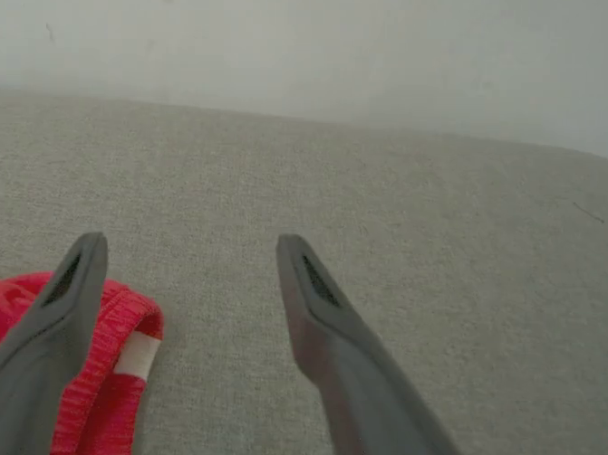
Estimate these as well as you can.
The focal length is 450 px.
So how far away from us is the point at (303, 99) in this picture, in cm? The point at (303, 99) appears at a camera distance of 46.9 cm.
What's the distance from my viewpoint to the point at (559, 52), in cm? Measured from the camera, the point at (559, 52) is 44.5 cm away.
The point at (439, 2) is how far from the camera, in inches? The point at (439, 2) appears at a camera distance of 16.1 in.
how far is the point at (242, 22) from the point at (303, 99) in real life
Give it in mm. The distance from the point at (303, 99) to the point at (242, 22) is 100 mm.
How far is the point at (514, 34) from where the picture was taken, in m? Looking through the camera, the point at (514, 34) is about 0.433 m away.
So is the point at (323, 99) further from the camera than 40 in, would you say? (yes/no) No.
